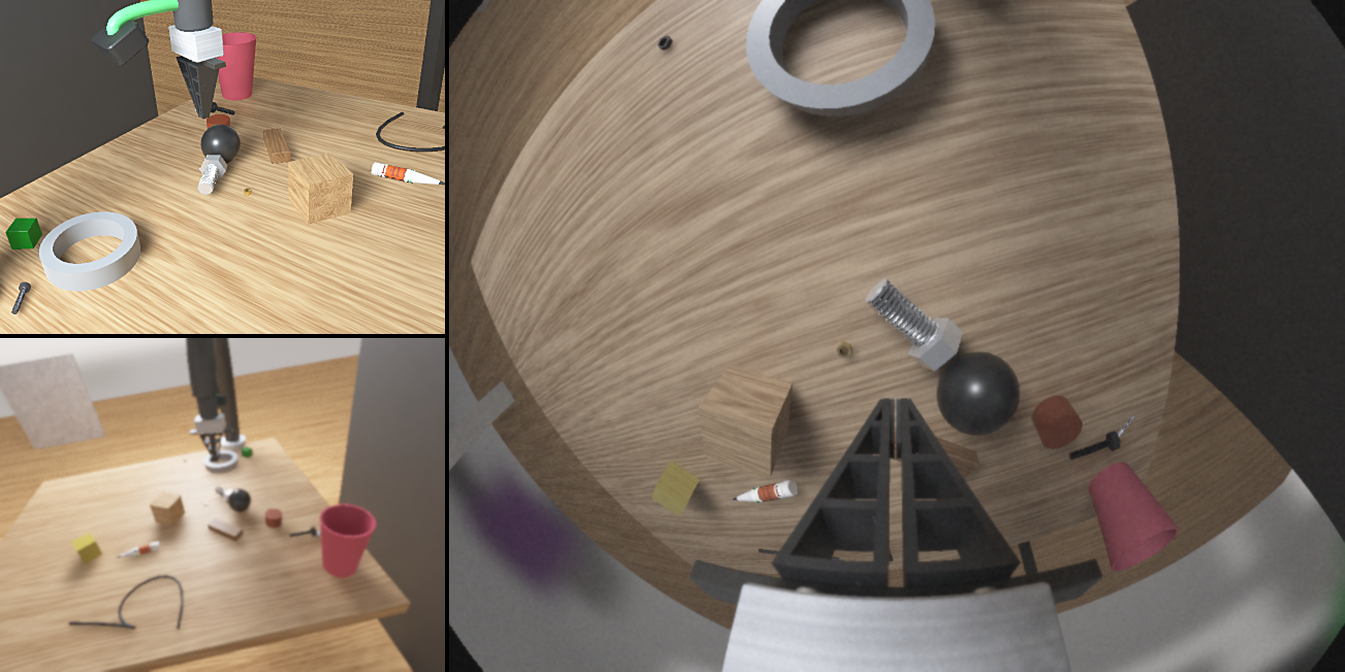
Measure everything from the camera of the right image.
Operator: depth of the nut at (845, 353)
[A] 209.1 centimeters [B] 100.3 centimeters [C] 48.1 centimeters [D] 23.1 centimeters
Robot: [D] 23.1 centimeters
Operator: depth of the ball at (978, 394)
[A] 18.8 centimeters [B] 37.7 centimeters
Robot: [A] 18.8 centimeters
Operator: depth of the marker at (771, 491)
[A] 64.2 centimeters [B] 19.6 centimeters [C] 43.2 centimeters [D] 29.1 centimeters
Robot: [D] 29.1 centimeters
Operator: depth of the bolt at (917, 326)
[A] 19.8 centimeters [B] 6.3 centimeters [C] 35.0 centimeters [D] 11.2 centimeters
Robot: [A] 19.8 centimeters
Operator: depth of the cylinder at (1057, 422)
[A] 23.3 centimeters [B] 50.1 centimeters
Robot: [A] 23.3 centimeters
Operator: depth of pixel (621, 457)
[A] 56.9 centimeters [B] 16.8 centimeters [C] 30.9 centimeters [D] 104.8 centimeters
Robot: [C] 30.9 centimeters
